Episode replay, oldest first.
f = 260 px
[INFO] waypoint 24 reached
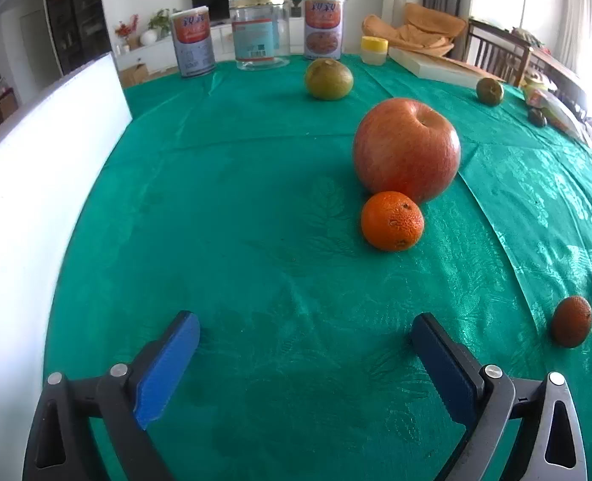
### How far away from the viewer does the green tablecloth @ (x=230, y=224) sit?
6.0 inches

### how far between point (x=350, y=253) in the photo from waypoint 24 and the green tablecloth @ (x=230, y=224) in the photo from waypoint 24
2.8 inches

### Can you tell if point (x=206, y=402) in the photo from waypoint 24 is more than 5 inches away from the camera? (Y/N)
N

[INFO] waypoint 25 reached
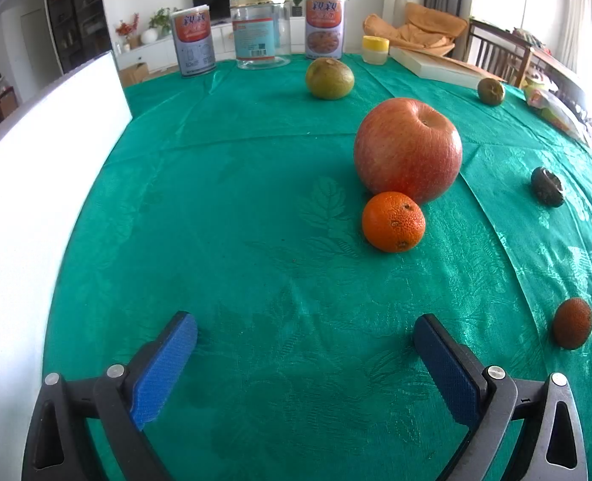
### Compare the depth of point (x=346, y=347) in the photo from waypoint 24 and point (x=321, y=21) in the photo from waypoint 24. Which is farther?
point (x=321, y=21) in the photo from waypoint 24

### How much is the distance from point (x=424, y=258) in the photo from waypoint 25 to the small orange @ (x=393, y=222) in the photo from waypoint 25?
1.3 inches

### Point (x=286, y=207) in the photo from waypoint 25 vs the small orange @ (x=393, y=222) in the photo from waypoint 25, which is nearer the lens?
the small orange @ (x=393, y=222) in the photo from waypoint 25

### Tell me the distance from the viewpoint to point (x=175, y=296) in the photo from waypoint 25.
4.9 inches

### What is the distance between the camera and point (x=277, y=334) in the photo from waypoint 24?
4.4 inches

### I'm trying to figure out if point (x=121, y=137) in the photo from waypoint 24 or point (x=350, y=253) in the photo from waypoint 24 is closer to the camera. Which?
point (x=350, y=253) in the photo from waypoint 24

